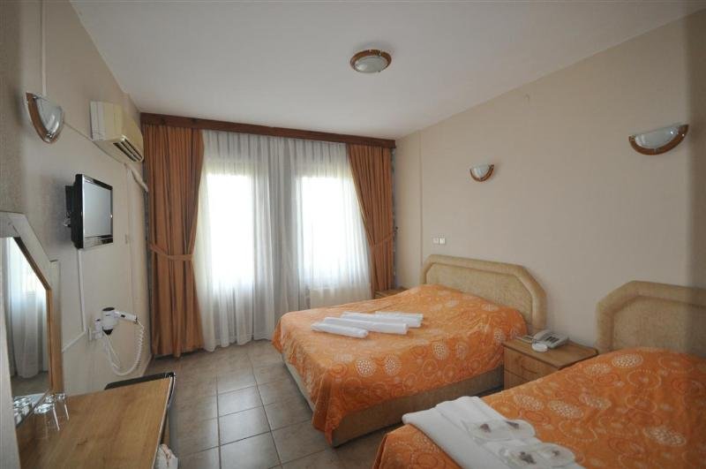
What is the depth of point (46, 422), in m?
0.995
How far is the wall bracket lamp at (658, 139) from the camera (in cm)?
194.2
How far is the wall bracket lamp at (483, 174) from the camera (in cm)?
319.6
